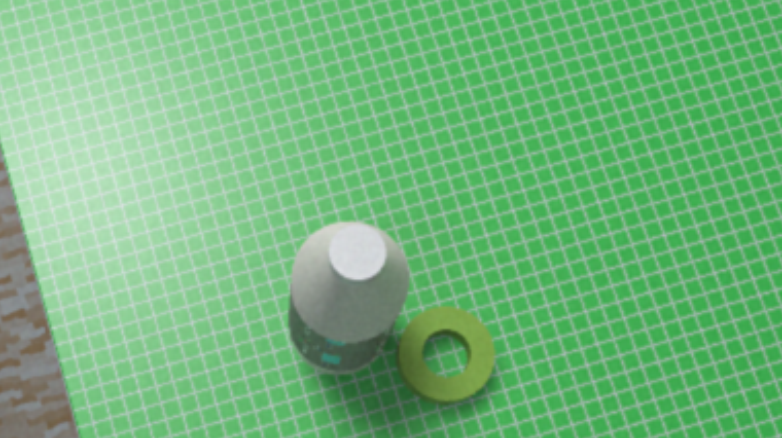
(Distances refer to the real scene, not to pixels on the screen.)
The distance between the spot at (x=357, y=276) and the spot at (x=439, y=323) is 18 cm.
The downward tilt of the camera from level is 72°.
